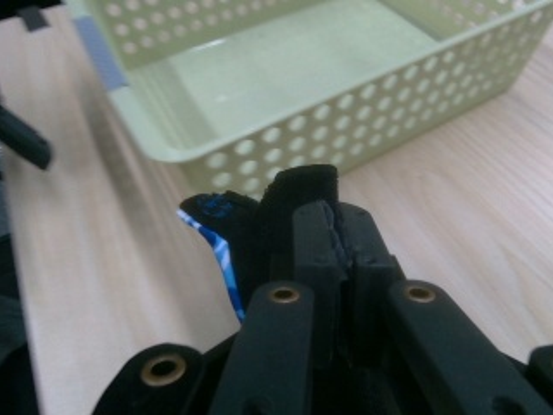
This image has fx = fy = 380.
[INFO] camera-to-basket located at (x=187, y=130) distance: 28.9 cm
[INFO] the basket located at (x=187, y=130) to the point at (x=209, y=114) dist: 2.2 cm
[INFO] the point at (x=161, y=249) observed depth: 23.4 cm
